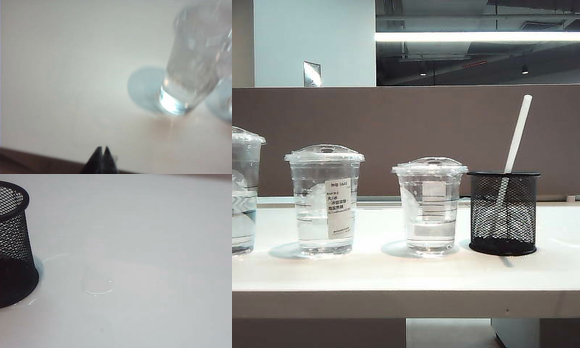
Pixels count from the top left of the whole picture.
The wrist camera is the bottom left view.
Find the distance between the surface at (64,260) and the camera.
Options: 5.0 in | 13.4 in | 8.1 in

13.4 in

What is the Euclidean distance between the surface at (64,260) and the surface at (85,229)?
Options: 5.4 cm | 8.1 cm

8.1 cm

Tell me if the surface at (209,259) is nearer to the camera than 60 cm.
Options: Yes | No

Yes

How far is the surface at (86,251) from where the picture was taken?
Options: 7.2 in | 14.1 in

14.1 in

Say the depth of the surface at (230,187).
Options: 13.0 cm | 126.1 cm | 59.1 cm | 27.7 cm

59.1 cm

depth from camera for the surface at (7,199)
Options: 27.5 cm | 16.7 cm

27.5 cm

